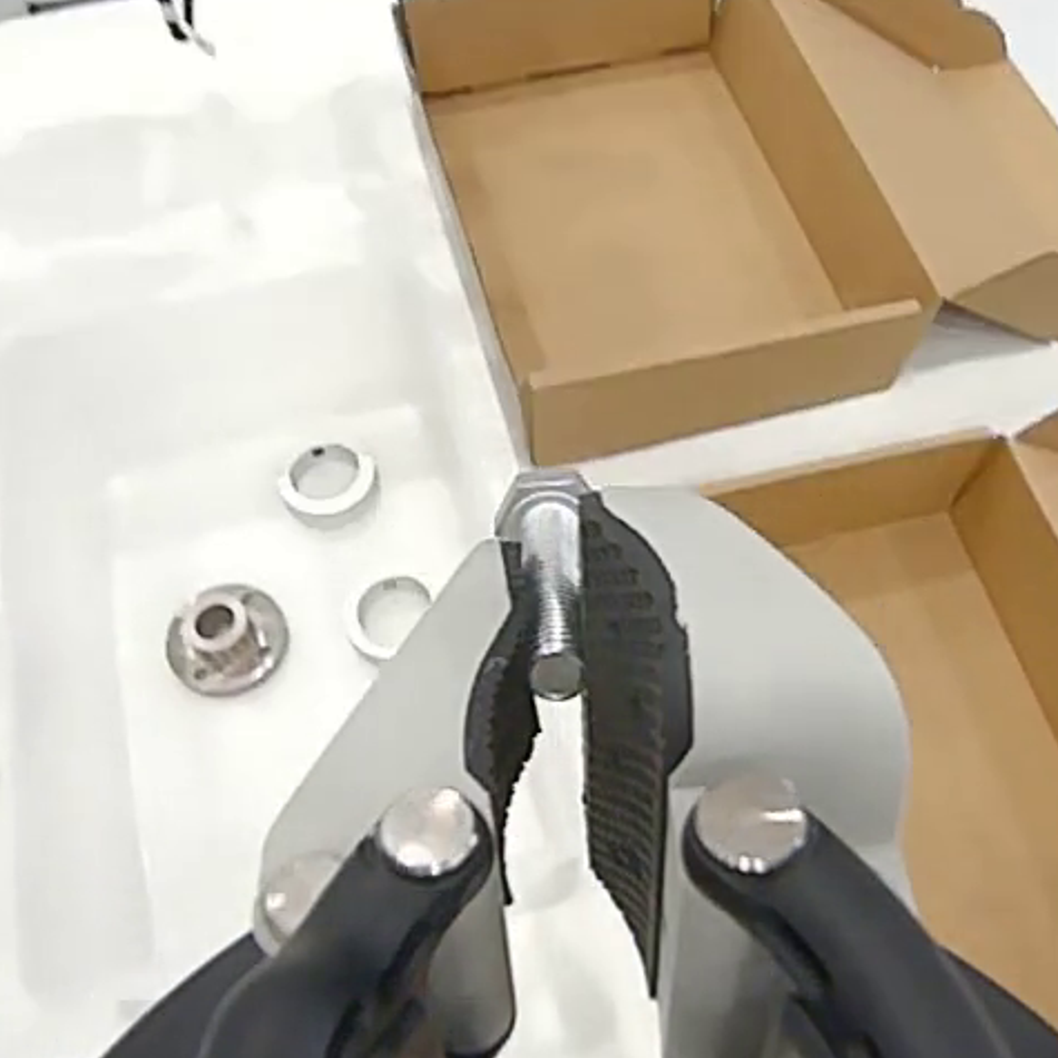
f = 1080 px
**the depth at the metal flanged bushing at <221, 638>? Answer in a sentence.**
In this image, the depth of the metal flanged bushing at <221, 638> is roughly 510 millimeters.

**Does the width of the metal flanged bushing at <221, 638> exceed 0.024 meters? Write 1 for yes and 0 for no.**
1

